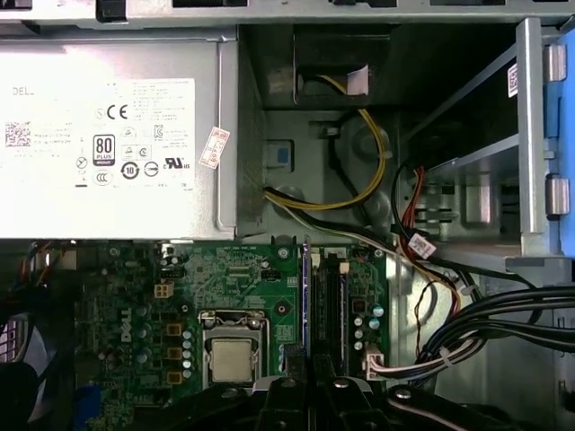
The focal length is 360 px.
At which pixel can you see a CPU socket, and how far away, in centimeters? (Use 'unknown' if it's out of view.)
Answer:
[232, 345], 27 cm
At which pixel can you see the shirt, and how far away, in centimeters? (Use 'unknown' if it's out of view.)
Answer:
unknown
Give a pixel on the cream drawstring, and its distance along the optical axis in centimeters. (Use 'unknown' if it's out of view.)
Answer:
unknown
